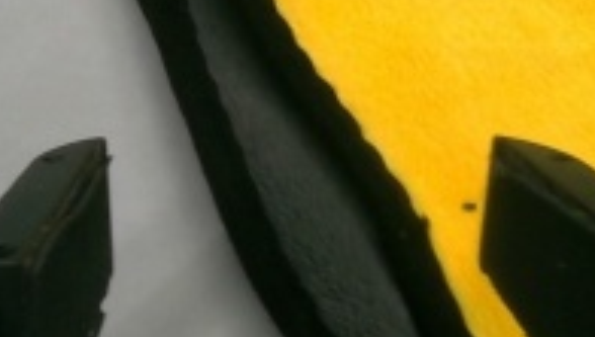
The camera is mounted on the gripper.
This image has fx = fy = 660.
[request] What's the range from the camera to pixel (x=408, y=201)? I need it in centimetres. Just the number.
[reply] 14.3
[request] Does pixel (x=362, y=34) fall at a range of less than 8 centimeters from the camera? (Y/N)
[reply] N
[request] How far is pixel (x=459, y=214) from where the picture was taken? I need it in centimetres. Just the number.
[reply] 15.0
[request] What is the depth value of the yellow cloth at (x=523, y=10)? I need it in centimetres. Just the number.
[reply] 18.2
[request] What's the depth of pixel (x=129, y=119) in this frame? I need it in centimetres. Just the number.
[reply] 16.6
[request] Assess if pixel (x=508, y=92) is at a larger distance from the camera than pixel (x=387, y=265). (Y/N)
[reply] Y
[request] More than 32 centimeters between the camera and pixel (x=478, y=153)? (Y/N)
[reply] N
